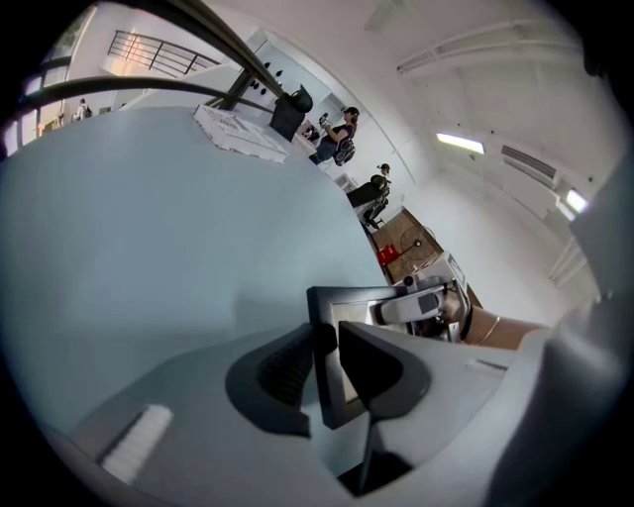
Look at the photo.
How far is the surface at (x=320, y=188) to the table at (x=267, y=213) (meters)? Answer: ~0.42 m
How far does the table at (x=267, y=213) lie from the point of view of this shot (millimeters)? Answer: It's roughly 233 mm from the lens.
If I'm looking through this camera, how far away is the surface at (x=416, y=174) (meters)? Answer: The camera is 3.43 m from the surface at (x=416, y=174).
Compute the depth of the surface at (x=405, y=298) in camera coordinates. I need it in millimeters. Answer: Roughly 136 mm from the viewpoint.
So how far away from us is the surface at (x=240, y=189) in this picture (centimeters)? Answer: That's 21 cm.
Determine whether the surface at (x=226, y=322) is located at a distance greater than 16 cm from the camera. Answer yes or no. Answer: no
